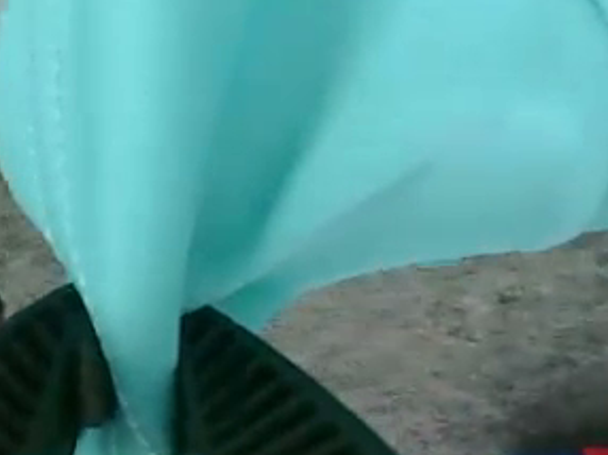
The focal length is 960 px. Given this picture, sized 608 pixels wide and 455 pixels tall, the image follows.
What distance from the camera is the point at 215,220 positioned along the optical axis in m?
0.147

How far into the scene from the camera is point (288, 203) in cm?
15.5

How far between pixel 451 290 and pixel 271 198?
66 millimetres

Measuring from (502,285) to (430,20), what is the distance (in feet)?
0.229

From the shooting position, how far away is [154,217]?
0.433 ft

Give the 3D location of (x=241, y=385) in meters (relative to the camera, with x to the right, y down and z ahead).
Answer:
(-0.007, 0.018, 0.112)

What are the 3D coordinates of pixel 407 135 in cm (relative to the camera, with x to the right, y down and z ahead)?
(1.7, -1.5, 15.7)

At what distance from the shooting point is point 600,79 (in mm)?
159

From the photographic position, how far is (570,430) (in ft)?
0.741

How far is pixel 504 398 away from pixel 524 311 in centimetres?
2.6

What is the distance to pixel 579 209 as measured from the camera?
0.552 ft

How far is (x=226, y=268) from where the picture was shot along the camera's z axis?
0.495 ft

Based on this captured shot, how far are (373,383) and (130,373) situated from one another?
0.110 m

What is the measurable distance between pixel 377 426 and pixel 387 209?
86 millimetres

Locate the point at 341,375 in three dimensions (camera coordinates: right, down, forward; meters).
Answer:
(0.008, 0.034, 0.225)

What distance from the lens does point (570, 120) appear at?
0.524ft

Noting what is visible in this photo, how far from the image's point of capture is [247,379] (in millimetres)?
112
